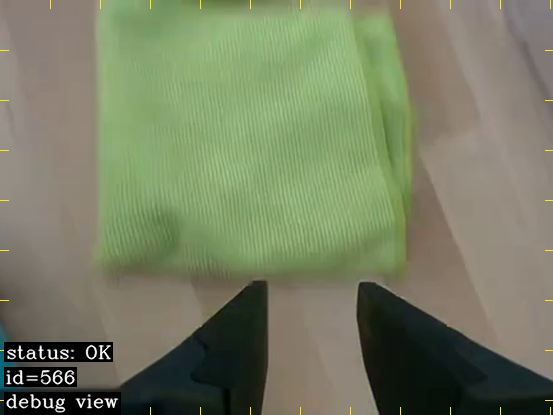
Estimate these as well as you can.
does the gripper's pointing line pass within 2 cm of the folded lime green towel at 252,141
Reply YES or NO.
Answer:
NO
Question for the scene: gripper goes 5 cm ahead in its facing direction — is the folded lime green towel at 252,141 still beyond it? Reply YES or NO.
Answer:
YES
